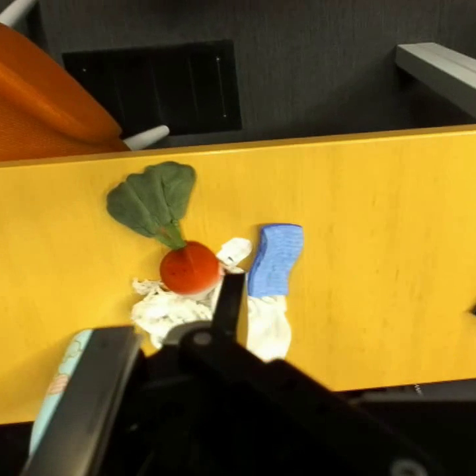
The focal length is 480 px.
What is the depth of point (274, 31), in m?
1.252
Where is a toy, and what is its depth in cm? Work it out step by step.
Pixel: (188, 267)
Edge pixels: (145, 170), (179, 293)
Size in pixels = √((179 - 145)² + (293 - 170)²) = 128 px
Real size ≈ 16.4 cm
Distance from the camera = focal length × real size / size in pixels = 480 × 16.4 / 128 = 61.5 cm
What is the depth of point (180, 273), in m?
0.625
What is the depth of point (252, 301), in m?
0.709
